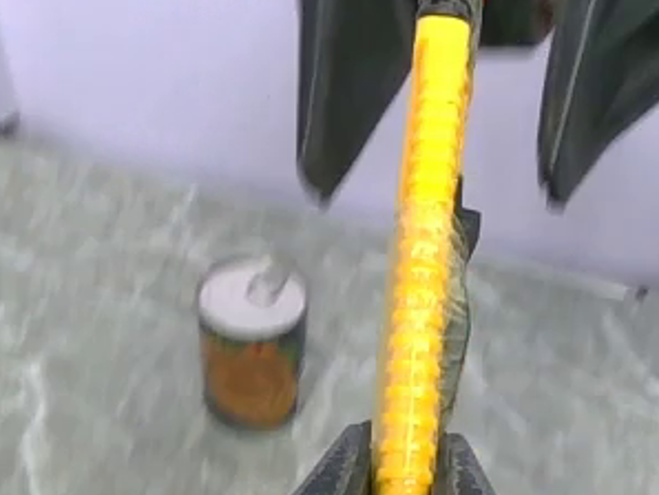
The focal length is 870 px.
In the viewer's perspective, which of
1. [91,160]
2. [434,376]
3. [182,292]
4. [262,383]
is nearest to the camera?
[434,376]

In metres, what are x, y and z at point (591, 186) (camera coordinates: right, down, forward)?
(0.241, -0.056, 0.785)

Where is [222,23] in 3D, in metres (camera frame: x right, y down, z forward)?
(-0.090, -0.191, 0.793)

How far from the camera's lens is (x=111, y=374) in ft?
2.196

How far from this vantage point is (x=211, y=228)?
2.644ft

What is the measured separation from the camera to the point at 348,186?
2.805ft

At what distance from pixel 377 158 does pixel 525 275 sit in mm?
176

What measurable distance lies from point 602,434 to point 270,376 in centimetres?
26.5

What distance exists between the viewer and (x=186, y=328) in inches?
27.94

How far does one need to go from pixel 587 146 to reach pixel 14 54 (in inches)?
30.82

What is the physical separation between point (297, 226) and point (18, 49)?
1.020 ft

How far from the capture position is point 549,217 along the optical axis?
0.815 metres

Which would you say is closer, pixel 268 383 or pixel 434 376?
pixel 434 376

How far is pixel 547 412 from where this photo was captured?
663mm

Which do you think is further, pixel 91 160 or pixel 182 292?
pixel 91 160

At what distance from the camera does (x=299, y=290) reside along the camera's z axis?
1.962 ft

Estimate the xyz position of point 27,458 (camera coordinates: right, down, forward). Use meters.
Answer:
(-0.205, 0.146, 0.608)

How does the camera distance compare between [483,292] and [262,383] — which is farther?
[483,292]

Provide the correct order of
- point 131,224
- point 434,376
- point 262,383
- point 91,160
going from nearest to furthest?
point 434,376 → point 262,383 → point 131,224 → point 91,160

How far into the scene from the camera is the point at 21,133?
3.070 ft

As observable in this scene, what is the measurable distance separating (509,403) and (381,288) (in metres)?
0.159

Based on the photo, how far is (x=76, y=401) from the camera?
2.130 ft

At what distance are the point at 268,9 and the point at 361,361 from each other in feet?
1.019
